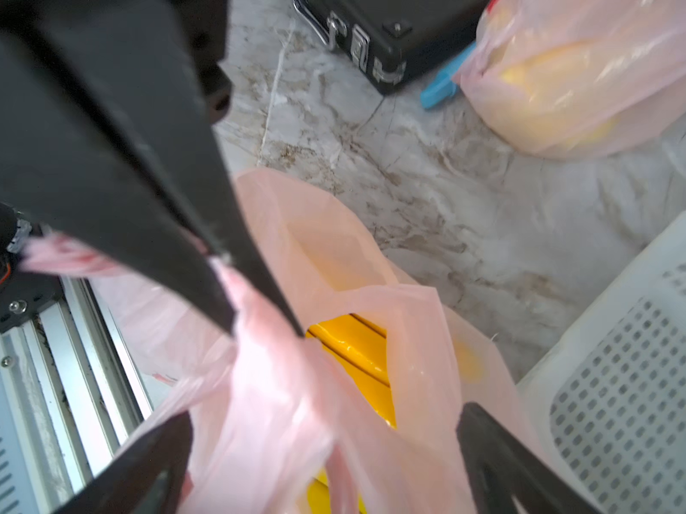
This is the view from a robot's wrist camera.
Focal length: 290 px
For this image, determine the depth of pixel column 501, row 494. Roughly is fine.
82 mm.
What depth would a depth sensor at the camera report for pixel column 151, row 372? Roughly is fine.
270 mm.
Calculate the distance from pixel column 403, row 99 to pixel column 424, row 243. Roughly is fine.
181 mm.
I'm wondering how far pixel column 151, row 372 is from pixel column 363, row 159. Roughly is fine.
309 mm.
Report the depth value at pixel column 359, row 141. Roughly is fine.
352 mm.
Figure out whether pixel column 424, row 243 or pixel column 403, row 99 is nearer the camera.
Pixel column 424, row 243.
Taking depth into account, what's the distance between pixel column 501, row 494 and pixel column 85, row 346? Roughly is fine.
368 mm.
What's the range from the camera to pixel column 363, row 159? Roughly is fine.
345 mm.
